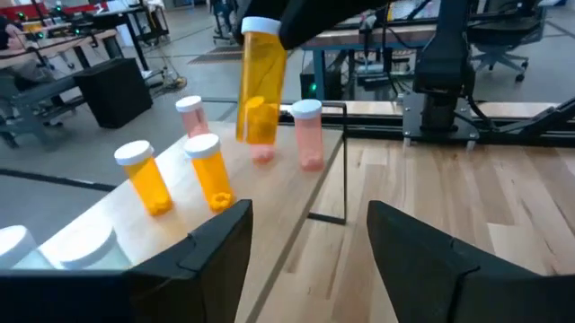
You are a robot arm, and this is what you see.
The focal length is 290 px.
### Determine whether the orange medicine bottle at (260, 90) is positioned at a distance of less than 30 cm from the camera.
yep

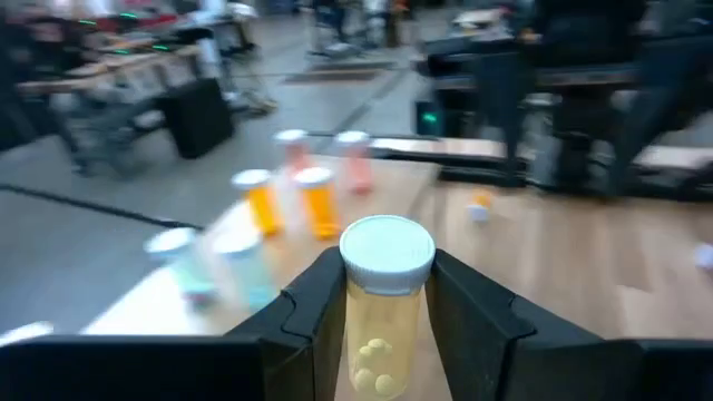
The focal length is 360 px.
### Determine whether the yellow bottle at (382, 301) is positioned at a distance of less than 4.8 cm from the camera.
nope

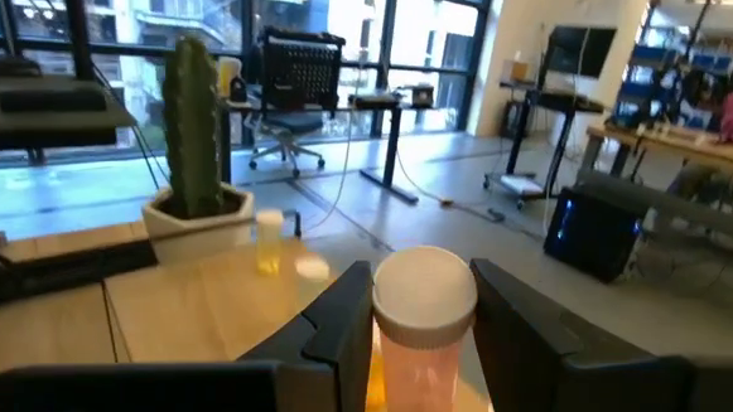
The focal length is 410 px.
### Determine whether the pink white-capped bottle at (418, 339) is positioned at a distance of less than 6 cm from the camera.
nope

